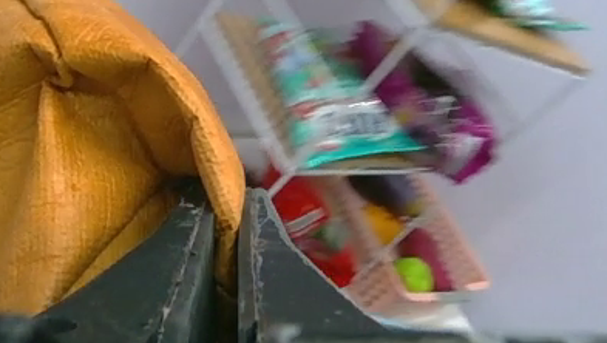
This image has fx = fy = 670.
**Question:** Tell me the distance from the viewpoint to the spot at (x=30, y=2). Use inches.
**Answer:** 5.0 inches

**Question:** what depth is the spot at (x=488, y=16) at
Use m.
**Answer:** 0.584 meters

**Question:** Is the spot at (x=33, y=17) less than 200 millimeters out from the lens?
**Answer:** yes

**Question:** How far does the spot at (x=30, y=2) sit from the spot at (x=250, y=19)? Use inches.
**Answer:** 20.8 inches

